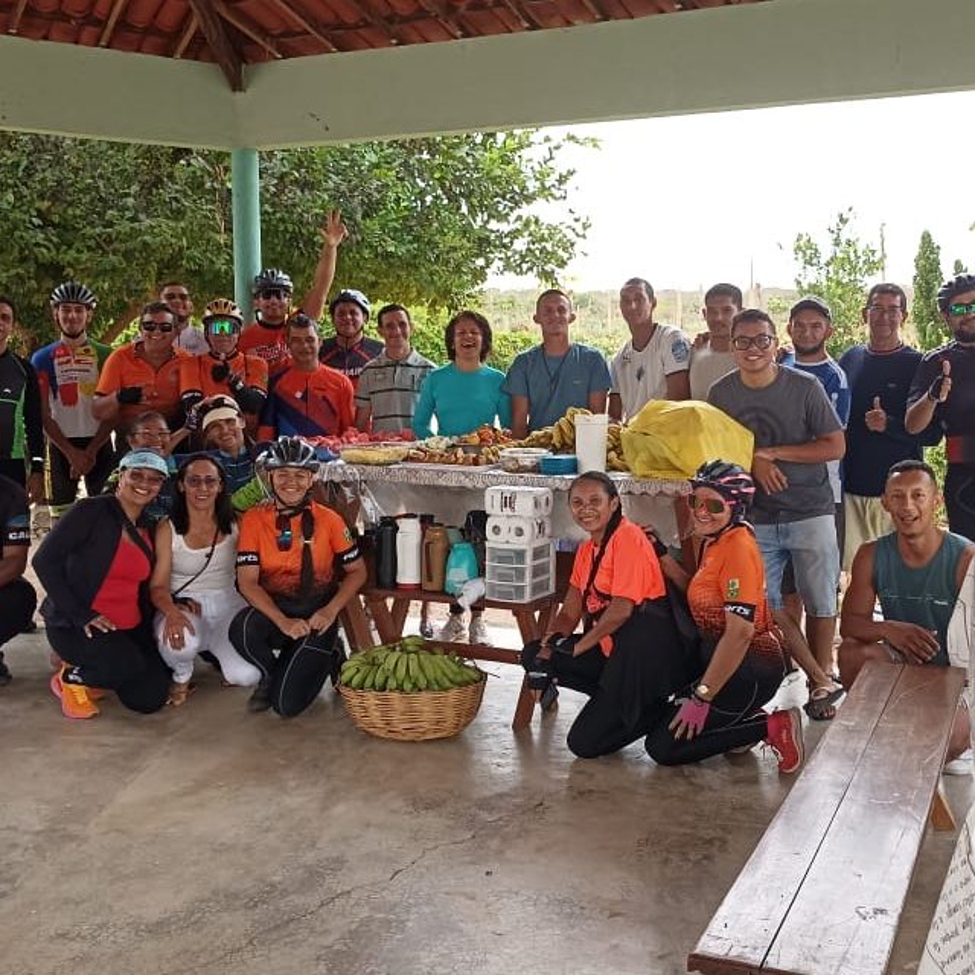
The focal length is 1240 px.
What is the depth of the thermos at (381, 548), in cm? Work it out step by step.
Opposite edges: (383, 517), (383, 588)
True size across the line of sight ≈ 32.6 cm
Size in the image = 588 - 517 = 71 px
Distance from the camera = focal length * true size / size in the image = 1240 * 32.6 / 71 = 569.4 cm
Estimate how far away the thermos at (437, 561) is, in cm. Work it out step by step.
Opposite edges: (437, 523), (432, 592)
True size across the line of sight ≈ 31.0 cm
Size in the image = sqrt((437 - 432)^2 + (592 - 523)^2) = 69 px
Distance from the camera = focal length * true size / size in the image = 1240 * 31.0 / 69 = 557.1 cm
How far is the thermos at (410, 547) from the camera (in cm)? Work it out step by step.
Opposite edges: (409, 515), (407, 588)
True size across the line of sight ≈ 33.1 cm
Size in the image = sqrt((409 - 407)^2 + (588 - 515)^2) = 73 px
Distance from the camera = focal length * true size / size in the image = 1240 * 33.1 / 73 = 562.2 cm
